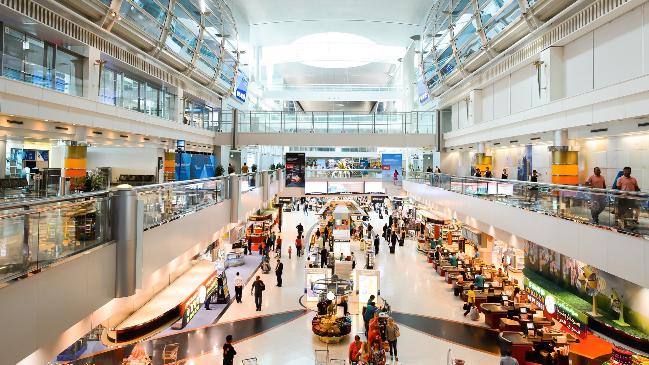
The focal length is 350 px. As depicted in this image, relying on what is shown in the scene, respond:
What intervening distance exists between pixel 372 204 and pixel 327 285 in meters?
41.4

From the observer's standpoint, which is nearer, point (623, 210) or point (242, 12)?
point (623, 210)

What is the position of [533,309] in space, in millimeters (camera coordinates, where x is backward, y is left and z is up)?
(-12281, -7309, -4430)

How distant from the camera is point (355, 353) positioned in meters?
8.94

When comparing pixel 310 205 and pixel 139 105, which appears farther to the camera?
pixel 310 205

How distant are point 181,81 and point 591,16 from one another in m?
19.4

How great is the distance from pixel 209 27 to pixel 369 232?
17.8 meters

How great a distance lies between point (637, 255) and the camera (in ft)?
18.8

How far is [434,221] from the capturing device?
71.9 ft

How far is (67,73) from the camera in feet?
38.9

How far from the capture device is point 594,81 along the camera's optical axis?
11508 mm

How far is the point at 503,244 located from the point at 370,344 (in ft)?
36.2

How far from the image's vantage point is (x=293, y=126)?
2686 centimetres

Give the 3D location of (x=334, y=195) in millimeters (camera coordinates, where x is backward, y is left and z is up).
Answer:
(-27484, -752, -1043)

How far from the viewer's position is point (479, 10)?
17.2 meters

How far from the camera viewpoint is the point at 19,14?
9.59 metres

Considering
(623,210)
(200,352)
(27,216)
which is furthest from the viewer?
(200,352)

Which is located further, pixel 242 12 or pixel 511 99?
pixel 242 12

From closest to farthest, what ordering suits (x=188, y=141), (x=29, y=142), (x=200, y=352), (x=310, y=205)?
(x=200, y=352) → (x=29, y=142) → (x=188, y=141) → (x=310, y=205)

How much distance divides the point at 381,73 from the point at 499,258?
104 ft

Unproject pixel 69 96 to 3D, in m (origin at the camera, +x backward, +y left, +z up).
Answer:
(-11.44, 8.28, 2.81)

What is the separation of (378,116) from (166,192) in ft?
72.5

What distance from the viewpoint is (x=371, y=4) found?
2870cm
